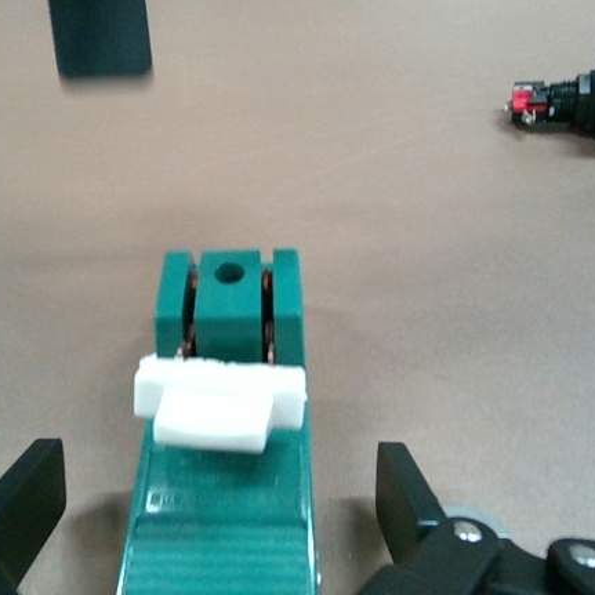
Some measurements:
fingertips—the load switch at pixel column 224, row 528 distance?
Approximately 4.4 centimeters

